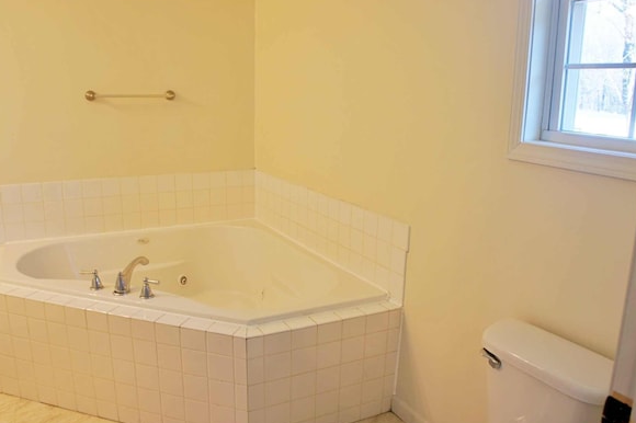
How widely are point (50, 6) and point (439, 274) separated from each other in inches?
98.7

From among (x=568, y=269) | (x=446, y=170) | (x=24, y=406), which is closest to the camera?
(x=568, y=269)

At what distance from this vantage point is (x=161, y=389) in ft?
7.51

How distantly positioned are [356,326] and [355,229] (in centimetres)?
52

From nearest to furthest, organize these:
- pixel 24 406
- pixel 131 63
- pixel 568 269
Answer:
pixel 568 269
pixel 24 406
pixel 131 63

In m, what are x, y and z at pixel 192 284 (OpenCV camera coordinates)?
(-0.79, 0.46, 3.40)

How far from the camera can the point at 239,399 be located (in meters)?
2.17

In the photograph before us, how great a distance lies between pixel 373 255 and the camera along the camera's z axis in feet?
8.32

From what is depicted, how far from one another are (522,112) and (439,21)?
54cm

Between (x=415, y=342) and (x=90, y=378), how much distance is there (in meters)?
1.44

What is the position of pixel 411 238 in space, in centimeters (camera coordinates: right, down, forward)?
(40, 11, 231)

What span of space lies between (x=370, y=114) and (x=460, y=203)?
674 mm

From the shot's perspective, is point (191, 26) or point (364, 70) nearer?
point (364, 70)

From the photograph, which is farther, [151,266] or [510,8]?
[151,266]

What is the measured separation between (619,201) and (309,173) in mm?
1748

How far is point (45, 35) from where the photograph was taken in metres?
2.98

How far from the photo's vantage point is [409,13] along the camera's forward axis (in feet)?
7.24

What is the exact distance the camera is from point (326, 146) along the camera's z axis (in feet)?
9.32

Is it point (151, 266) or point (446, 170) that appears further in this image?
point (151, 266)

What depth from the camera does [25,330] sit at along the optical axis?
2440 millimetres

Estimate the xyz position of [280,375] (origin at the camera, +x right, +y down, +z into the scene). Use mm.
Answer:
(-154, 664, 2197)

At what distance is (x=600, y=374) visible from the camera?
1.44 meters

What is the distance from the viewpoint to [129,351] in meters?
2.29
